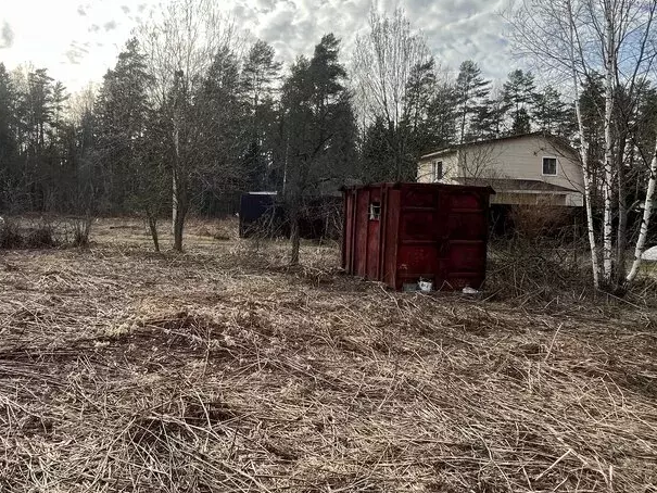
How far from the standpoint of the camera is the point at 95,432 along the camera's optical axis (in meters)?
3.10

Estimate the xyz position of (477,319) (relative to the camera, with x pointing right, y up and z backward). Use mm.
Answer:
(1976, -962, -7038)

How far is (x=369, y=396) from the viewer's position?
4.05 metres

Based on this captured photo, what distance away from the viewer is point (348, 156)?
25.8m

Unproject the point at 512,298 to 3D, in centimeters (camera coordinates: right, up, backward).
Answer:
(300, -82, -866)

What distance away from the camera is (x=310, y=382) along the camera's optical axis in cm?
426

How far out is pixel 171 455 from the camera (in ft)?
9.56

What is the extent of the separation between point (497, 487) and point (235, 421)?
1.63 m

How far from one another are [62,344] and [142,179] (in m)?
11.4

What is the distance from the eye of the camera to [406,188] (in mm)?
8507

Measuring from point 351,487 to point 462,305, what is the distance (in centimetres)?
562

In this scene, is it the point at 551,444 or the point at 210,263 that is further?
the point at 210,263

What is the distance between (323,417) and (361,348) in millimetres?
1814

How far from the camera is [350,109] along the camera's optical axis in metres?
29.2

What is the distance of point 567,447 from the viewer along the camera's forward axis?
3.38m

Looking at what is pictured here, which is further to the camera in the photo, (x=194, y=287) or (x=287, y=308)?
(x=194, y=287)

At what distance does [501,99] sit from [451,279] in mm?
31547

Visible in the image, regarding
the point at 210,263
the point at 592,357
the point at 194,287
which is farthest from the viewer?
the point at 210,263

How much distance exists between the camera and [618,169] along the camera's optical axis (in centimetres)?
943

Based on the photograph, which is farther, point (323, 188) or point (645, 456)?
point (323, 188)

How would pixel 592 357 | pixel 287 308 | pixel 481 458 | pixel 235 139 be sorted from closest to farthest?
pixel 481 458, pixel 592 357, pixel 287 308, pixel 235 139

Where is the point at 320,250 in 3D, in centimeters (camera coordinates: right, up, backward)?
(-29, -8, -1562)

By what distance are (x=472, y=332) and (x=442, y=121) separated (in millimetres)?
22945
